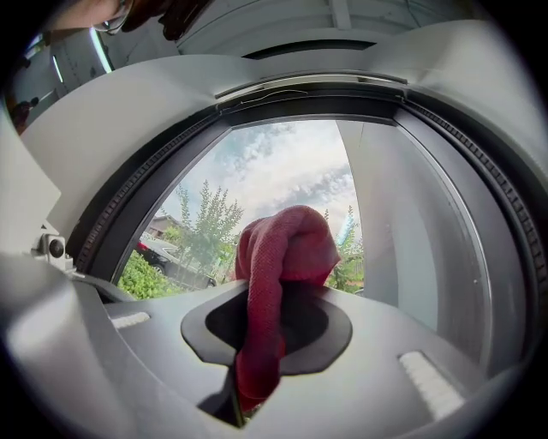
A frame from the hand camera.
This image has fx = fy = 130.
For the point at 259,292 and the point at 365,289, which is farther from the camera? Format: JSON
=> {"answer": "point at 365,289"}
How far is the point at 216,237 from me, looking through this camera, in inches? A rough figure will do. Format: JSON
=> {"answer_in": 122}
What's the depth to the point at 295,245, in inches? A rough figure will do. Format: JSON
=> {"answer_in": 3}
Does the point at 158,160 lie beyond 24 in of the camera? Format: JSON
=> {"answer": false}
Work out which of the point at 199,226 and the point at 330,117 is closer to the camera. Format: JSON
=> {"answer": "point at 330,117"}
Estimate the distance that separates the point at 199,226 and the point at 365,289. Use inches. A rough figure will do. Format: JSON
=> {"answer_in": 129}
